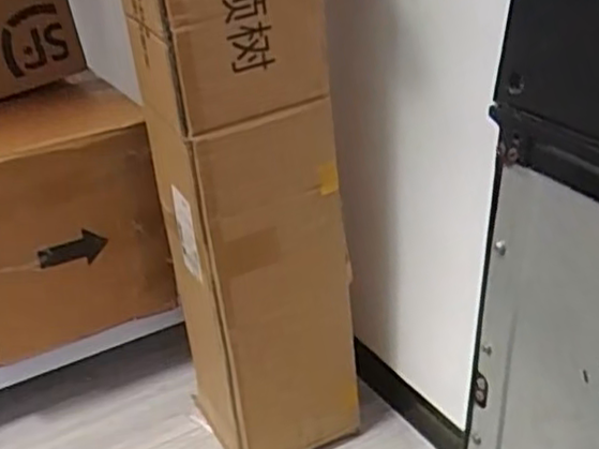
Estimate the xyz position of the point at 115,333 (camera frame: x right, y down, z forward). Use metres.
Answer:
(-0.304, 0.180, 1.200)

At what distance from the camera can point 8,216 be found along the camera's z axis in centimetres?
103.9

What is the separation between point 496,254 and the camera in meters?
0.41

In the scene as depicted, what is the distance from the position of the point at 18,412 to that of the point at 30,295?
275 millimetres

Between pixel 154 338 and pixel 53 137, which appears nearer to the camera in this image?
pixel 53 137

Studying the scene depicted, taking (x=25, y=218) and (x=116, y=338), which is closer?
(x=25, y=218)

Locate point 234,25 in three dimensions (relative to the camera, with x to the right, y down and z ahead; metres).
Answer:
(-0.074, -0.224, 0.826)

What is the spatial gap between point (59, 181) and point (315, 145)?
0.39 metres

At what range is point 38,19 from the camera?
1100mm

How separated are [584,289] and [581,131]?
7.9 cm

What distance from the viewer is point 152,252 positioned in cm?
116.9

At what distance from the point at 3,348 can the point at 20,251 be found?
170 mm

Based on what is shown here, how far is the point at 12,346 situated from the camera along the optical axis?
43.82 inches

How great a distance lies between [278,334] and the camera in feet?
3.28

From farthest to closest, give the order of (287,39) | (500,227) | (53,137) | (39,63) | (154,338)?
(154,338)
(39,63)
(53,137)
(287,39)
(500,227)

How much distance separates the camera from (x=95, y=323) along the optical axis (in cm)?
114.7

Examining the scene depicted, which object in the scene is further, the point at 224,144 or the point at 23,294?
the point at 23,294

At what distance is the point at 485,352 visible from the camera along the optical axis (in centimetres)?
44.9

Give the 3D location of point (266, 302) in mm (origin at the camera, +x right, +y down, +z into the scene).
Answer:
(-44, 103, 967)

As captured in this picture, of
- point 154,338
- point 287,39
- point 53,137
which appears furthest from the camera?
point 154,338

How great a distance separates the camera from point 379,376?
3.967 feet

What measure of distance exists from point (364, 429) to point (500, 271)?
2.709ft
